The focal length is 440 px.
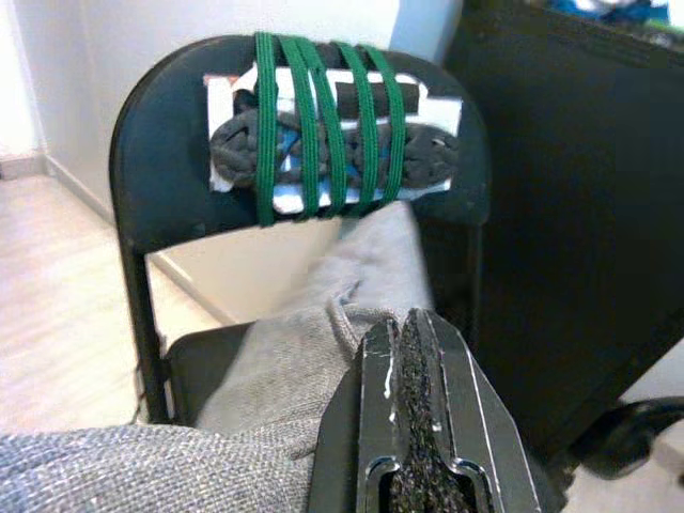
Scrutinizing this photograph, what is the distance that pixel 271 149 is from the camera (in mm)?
365

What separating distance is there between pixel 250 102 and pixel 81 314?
86.8cm

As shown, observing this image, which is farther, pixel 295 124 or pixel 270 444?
pixel 295 124

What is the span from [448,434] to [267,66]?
359mm

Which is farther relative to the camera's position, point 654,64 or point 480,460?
point 654,64

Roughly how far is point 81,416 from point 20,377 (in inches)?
6.25

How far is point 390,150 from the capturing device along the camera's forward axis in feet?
1.36

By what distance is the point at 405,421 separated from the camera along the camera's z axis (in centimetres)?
7.3

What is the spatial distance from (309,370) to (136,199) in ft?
1.03

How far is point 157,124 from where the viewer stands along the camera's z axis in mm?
362

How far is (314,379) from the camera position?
11.4cm

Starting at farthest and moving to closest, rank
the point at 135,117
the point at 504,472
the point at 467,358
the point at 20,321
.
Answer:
the point at 20,321
the point at 135,117
the point at 467,358
the point at 504,472

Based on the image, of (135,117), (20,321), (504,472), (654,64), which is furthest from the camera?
(20,321)

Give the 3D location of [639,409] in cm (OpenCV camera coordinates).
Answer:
(58.6, 30.6, 86.6)

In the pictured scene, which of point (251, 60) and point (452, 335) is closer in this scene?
point (452, 335)

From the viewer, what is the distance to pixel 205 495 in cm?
6.6

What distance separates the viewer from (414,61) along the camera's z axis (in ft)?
1.46

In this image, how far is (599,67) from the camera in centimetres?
49.9

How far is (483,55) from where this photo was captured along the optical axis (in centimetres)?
56.6

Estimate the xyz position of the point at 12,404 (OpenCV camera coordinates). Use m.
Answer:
(-0.646, 0.286, 0.838)

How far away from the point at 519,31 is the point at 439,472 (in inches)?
23.49

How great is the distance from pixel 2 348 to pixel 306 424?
1.10 metres

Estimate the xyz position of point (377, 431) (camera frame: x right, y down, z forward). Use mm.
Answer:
(5, 28, 69)
